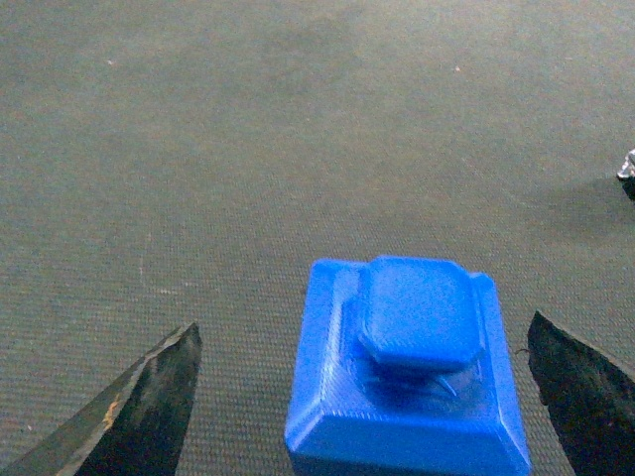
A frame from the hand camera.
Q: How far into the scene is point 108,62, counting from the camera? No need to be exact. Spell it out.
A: thirteen inches
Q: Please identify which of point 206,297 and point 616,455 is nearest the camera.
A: point 616,455
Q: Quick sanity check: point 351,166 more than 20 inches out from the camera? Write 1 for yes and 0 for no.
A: 0
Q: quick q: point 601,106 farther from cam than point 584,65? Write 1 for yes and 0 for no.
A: 0
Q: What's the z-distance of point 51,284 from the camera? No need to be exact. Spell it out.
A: seven inches
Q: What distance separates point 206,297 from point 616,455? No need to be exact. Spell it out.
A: six inches
